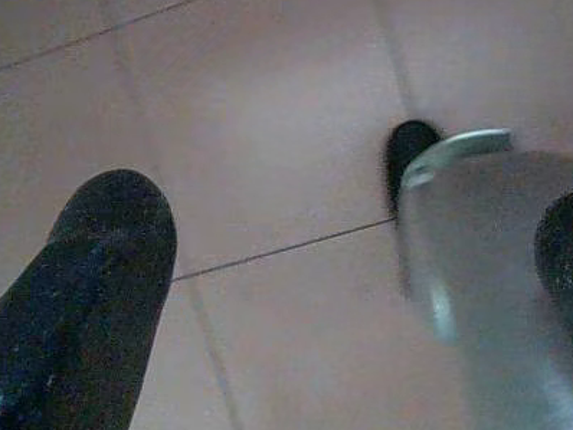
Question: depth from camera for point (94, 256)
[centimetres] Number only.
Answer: 7

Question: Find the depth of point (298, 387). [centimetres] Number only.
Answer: 69

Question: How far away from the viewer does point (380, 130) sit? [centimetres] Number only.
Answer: 62

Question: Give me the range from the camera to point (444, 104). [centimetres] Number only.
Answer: 60

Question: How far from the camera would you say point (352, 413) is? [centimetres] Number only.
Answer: 68

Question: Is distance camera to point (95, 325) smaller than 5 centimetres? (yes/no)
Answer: No.

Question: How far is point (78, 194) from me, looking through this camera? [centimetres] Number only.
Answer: 9

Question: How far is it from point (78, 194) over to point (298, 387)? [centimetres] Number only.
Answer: 63

